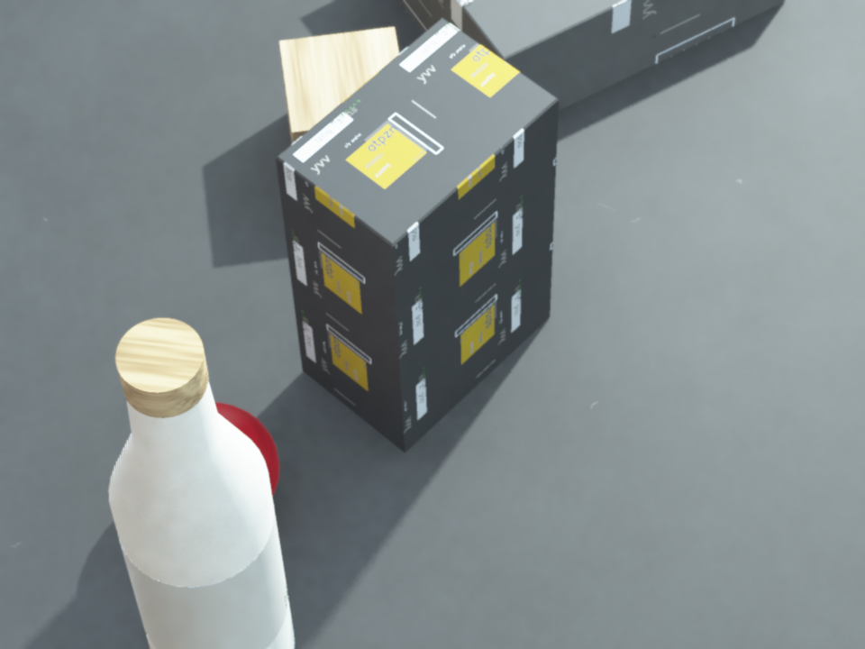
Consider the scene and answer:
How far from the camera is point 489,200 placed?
952mm

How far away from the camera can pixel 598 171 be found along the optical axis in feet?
3.692

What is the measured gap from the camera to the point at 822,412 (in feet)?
3.445

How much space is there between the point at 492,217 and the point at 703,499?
6.52 inches

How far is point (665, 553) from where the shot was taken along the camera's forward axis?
39.90 inches

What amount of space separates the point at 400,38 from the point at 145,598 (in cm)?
37.5

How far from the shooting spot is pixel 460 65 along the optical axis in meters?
0.955

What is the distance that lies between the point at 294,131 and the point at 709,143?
0.675 feet

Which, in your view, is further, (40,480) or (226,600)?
(40,480)

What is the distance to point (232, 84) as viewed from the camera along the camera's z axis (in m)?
1.159

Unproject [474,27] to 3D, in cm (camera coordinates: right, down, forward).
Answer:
(2.0, -13.9, 110.2)

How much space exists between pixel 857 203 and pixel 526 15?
0.180m

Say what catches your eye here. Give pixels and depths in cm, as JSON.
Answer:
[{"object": "bottle", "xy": [194, 505], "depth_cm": 84.7}]

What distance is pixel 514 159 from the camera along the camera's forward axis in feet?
3.105

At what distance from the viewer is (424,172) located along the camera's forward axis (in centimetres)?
92.6

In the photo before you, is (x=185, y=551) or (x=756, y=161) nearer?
(x=185, y=551)

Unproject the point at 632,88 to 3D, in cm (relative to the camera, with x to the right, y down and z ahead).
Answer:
(9.8, -11.6, 115.2)
